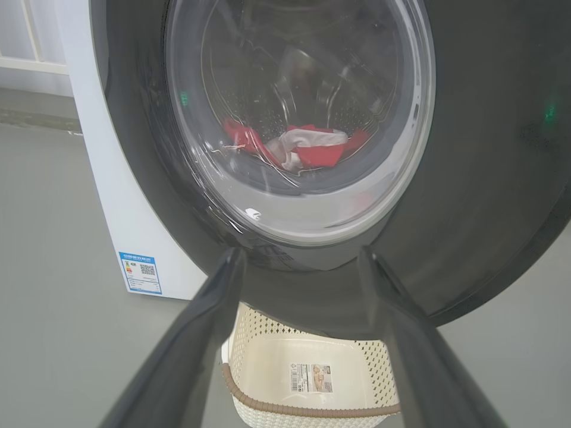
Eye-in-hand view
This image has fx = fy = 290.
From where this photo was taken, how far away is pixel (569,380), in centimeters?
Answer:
59.3 cm
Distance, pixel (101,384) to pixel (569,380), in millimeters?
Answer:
1004 mm
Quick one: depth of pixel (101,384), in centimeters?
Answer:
50.7 cm
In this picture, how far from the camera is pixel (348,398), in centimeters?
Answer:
52.1 cm
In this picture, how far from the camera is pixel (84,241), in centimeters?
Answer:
78.9 cm
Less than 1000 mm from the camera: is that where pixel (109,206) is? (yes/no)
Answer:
yes
